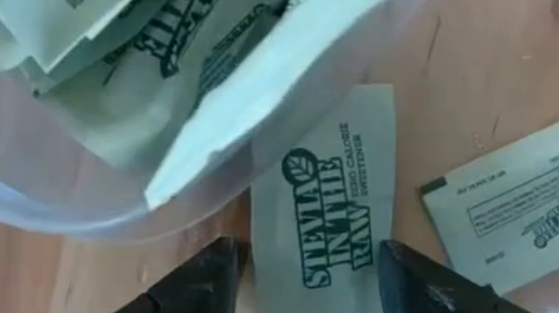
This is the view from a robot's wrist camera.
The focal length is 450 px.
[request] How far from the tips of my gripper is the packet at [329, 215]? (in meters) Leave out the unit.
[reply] 0.013
